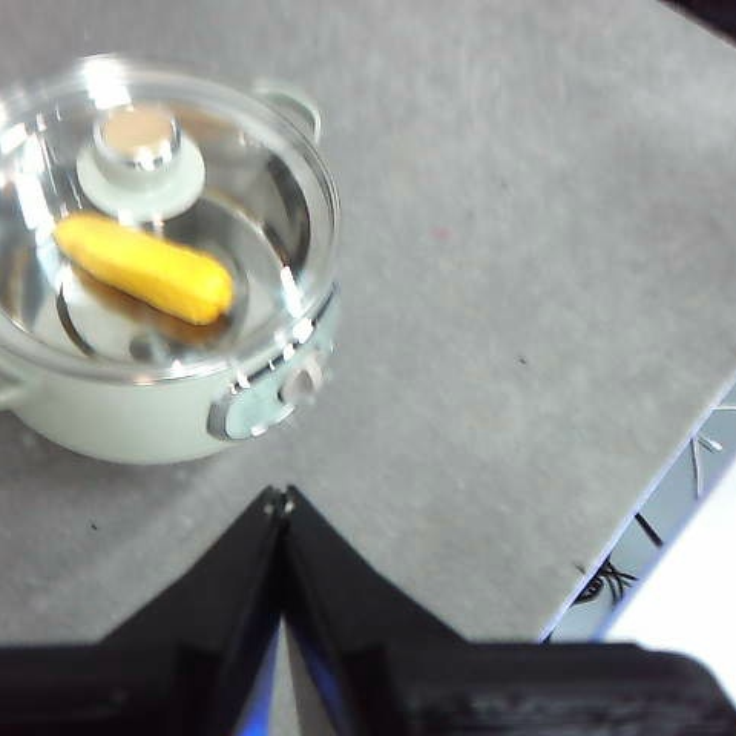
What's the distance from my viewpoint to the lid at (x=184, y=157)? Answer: 0.39m
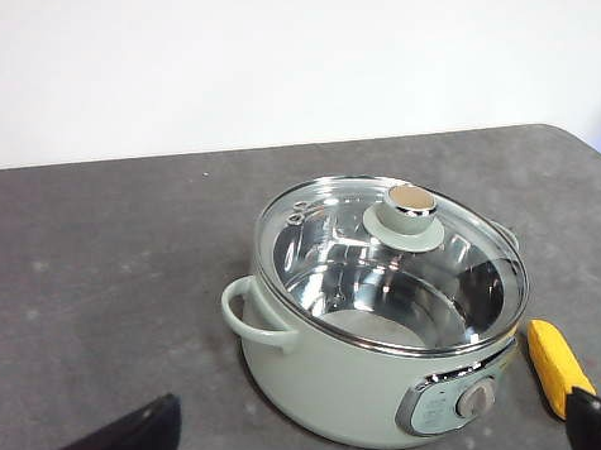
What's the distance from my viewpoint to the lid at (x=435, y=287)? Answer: 0.59m
